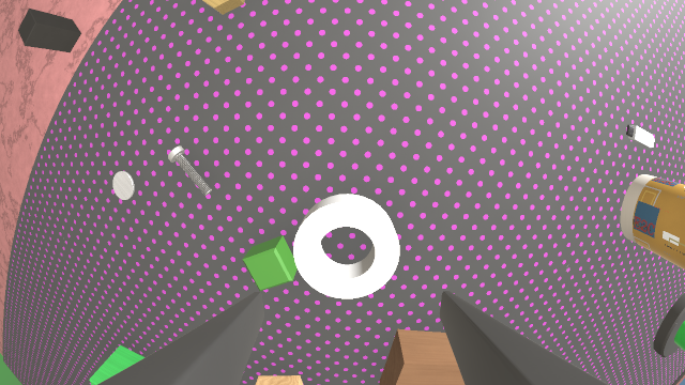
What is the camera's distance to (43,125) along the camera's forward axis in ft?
3.506

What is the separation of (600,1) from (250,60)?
0.259m

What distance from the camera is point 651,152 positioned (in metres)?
0.166

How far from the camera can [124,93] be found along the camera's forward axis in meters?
0.170

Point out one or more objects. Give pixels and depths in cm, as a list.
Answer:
- block [271, 263]: 16.8 cm
- coin [123, 185]: 18.2 cm
- bolt [188, 169]: 17.3 cm
- plug [640, 136]: 15.7 cm

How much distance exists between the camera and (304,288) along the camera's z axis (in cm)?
19.6

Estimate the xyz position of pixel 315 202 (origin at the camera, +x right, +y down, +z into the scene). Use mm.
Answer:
(-16, 6, 183)

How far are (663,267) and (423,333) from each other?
0.276 metres

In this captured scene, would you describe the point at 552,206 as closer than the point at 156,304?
Yes

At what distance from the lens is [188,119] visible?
17.4cm

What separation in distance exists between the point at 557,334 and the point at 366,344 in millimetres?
169

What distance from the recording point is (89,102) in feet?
0.562

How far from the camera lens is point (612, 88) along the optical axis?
0.158 metres

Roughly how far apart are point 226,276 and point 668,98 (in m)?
0.397

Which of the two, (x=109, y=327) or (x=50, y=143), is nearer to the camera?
(x=50, y=143)

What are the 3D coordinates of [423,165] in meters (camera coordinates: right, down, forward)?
(0.047, -0.016, 0.176)

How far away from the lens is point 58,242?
0.199m
